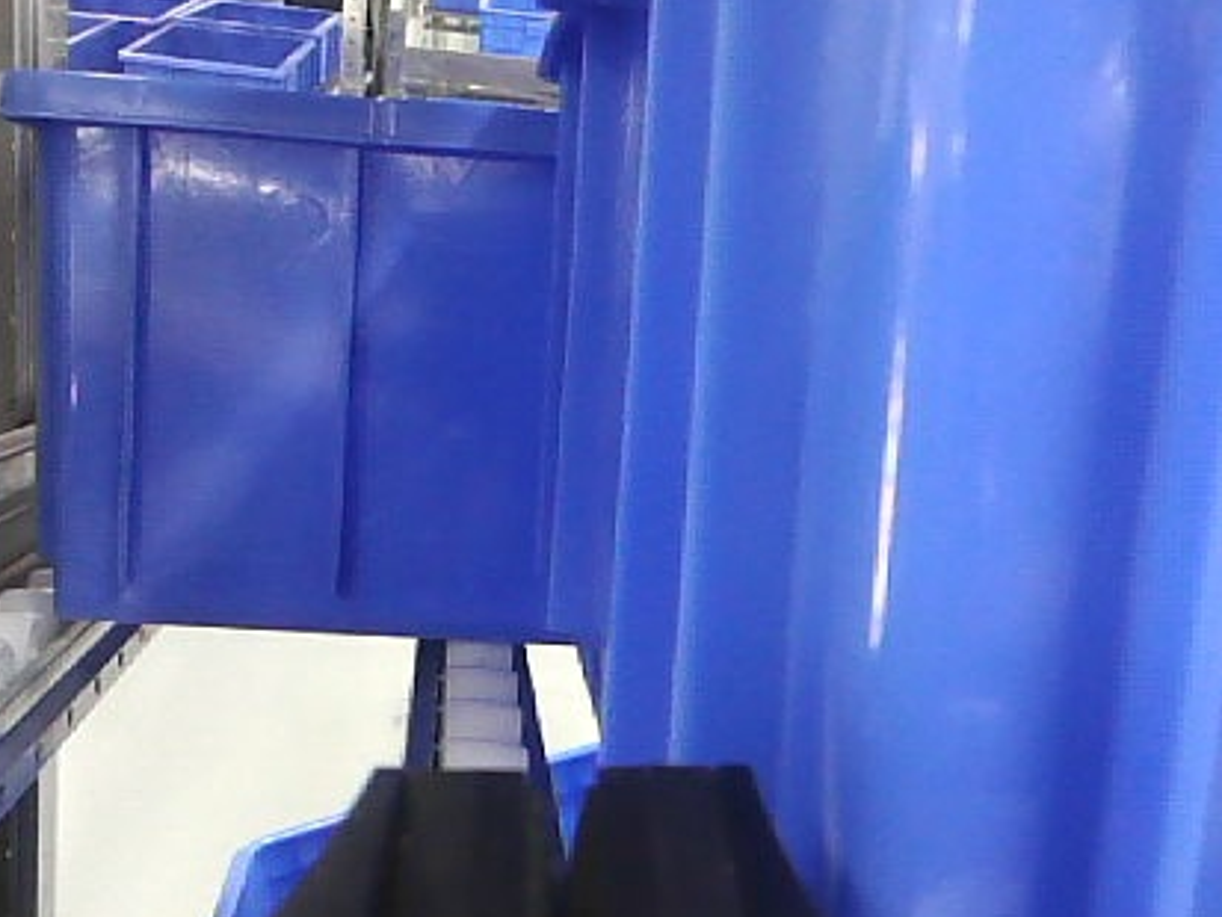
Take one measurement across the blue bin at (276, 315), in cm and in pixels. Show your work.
Real size ~ 18.3 cm
Opposite edges: (262, 621), (287, 98)
Size in pixels = sqrt((287 - 262)**2 + (621 - 98)**2) = 524 px
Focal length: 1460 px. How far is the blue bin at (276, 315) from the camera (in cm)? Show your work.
Distance = focal length * real size / size in pixels = 1460 * 18.3 / 524 = 51.0 cm
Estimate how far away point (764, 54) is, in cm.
15.4
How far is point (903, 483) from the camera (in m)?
0.119
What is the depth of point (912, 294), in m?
0.116
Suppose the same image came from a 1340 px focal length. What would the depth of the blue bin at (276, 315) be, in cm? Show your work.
Distance = focal length * real size / size in pixels = 1340 * 18.3 / 524 = 46.8 cm
